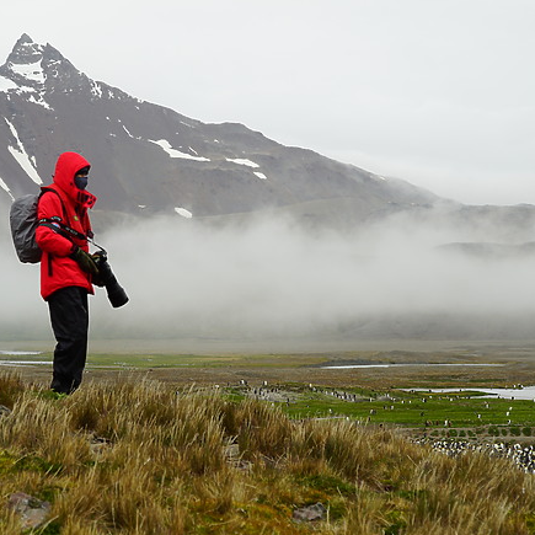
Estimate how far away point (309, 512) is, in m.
5.125
